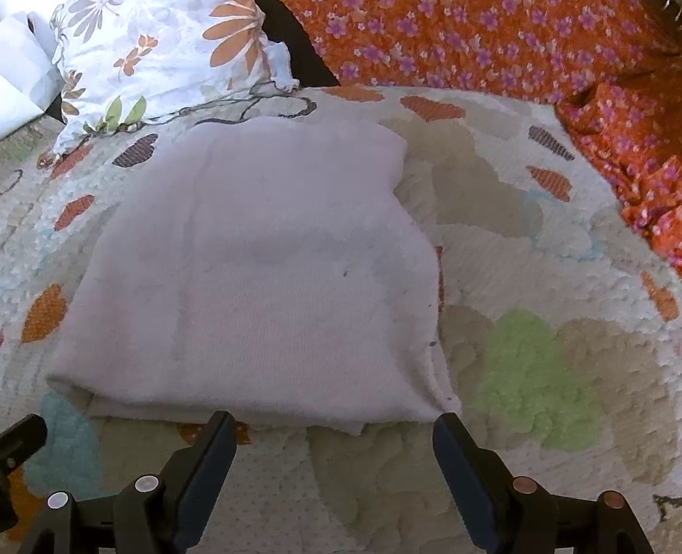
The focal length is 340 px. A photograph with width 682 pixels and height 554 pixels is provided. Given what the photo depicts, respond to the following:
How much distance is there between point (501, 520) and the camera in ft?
0.180

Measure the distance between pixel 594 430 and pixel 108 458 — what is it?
272 millimetres

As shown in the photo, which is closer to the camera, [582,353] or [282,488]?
[282,488]

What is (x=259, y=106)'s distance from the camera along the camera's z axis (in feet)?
1.350

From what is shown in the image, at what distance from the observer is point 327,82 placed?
50.9 centimetres

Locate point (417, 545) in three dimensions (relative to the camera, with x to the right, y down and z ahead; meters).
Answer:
(0.034, 0.113, 0.107)

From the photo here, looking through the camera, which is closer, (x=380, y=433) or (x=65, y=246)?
(x=380, y=433)

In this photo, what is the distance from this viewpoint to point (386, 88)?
18.34 inches

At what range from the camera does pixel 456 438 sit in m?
0.087

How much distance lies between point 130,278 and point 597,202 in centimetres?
43.8

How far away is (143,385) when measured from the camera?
0.123 metres

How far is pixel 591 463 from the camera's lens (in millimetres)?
124

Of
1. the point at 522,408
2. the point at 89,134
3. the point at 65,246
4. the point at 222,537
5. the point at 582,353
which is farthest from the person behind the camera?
the point at 89,134

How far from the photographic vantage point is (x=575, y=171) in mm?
335

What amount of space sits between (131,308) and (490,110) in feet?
1.626

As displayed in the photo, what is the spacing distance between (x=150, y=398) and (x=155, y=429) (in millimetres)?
32

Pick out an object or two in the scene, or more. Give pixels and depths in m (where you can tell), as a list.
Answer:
- pale pink folded garment [258,279]: 0.160 m
- orange flowered cloth [504,23]
- floral pillow [160,44]
- heart-patterned quilt [531,366]: 0.169 m

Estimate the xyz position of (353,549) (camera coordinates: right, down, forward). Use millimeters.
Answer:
(6, 113, 106)
